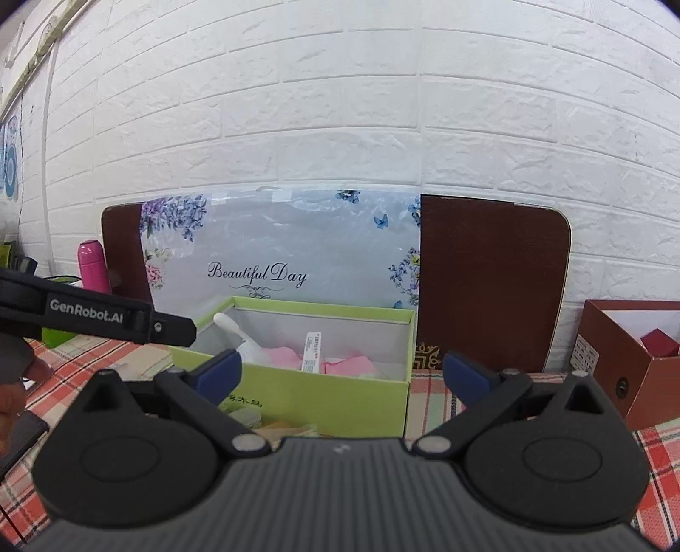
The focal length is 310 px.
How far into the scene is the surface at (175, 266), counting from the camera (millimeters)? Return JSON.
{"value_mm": 496}
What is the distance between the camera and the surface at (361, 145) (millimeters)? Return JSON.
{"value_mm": 399}
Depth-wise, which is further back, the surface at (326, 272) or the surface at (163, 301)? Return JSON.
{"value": "surface at (163, 301)"}
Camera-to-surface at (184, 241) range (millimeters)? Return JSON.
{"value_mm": 479}
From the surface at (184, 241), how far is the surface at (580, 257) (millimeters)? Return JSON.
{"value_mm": 619}
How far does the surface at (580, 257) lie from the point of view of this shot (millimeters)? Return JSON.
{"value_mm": 361}
